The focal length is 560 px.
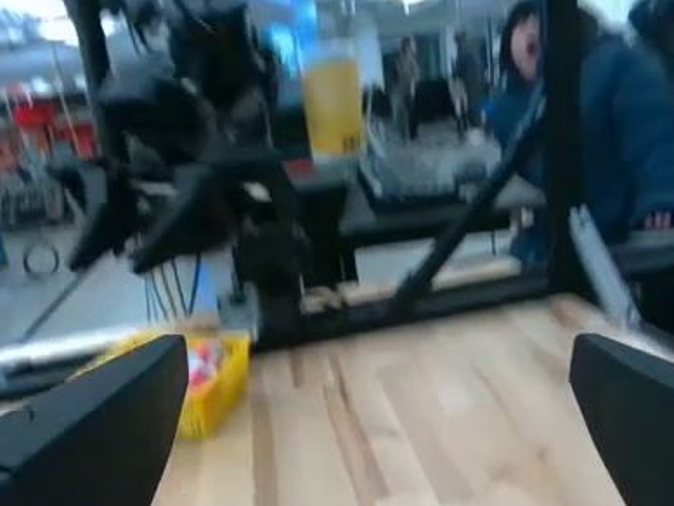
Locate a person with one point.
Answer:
(605, 113)

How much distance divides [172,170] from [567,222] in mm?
488

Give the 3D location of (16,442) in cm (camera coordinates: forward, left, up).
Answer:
(6.3, 3.7, -2.2)

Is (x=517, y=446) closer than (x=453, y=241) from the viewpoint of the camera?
Yes

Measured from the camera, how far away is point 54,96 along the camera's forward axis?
14.829 ft

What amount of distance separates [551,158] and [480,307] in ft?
0.644

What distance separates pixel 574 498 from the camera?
382 millimetres

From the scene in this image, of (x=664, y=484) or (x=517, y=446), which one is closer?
(x=664, y=484)

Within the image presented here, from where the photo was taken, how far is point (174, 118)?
0.387m

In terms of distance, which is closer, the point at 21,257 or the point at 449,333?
the point at 449,333

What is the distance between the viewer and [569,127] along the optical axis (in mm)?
649

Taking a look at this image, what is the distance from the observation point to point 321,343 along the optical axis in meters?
0.671

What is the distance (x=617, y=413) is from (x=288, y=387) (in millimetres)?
517

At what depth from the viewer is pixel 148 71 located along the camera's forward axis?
371 millimetres

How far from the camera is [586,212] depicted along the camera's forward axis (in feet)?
2.223

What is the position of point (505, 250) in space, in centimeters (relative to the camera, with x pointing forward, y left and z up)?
(93.0, -27.7, 0.4)

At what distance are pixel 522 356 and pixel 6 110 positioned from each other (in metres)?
4.949

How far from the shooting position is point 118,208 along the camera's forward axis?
0.397 meters
